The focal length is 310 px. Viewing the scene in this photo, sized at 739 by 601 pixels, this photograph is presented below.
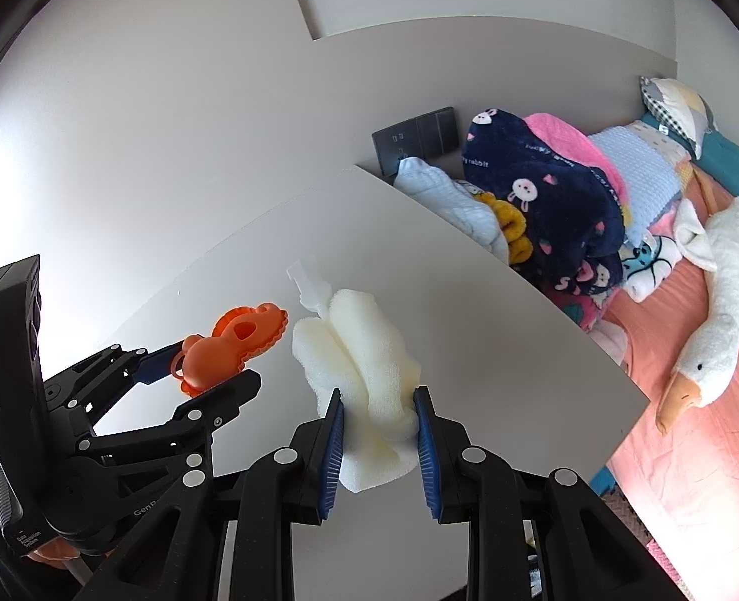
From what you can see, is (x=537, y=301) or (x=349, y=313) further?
(x=537, y=301)

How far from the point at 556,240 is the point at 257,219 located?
42.8 centimetres

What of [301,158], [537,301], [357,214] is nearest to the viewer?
[537,301]

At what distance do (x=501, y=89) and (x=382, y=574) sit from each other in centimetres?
75.4

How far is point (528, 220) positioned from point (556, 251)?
0.061 metres

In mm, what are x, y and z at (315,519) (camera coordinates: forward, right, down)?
(59, -13, 52)

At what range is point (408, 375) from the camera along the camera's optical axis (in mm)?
118

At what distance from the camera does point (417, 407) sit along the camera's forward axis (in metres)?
0.108

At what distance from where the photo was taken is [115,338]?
1.237ft

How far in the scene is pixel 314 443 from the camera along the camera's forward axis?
8.1 centimetres

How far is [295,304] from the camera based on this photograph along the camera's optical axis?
30.8 cm

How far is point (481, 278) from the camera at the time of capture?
26.9 centimetres

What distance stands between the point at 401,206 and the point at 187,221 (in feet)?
0.988

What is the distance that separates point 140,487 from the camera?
78 millimetres

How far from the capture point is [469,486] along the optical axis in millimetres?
64

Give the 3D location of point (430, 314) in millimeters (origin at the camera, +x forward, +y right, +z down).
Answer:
(262, 52, 12)

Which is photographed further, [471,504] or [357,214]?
[357,214]

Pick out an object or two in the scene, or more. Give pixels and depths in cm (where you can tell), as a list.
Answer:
- white goose plush (721, 305)
- table (481, 335): 23.7 cm
- dark wall switch panel (417, 134): 47.1 cm
- navy rabbit-print blanket (545, 194): 36.0 cm
